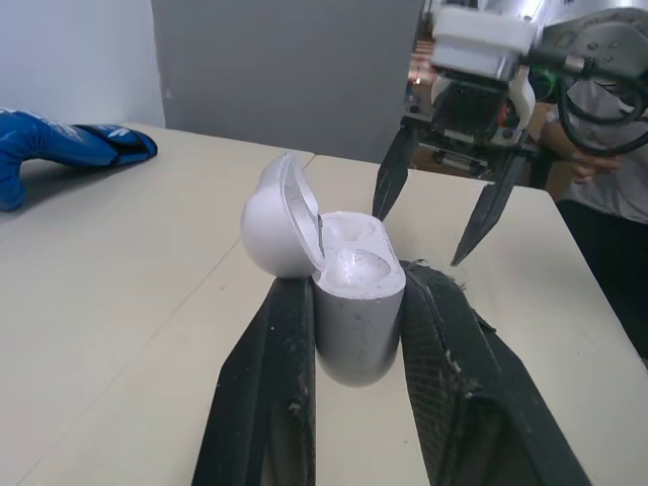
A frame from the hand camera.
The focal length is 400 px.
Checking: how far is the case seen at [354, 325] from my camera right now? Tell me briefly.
About 8.0 cm from the camera.
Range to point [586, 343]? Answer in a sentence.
It's about 32.4 cm away.
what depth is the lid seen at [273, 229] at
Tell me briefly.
8.0 cm.
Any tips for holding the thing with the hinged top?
Grip the lower body gently and keep pressure off the hinge so it doesn't snap.
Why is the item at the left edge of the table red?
It's not red, it's blue.
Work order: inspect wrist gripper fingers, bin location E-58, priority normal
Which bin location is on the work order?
E-58
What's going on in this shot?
A gripper holds a small open white case above a pale tabletop, with another robot arm's gripper nearby and a blue item off to the left.
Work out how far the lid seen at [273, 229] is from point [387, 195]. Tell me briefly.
Roughly 18.4 cm in a straight line.
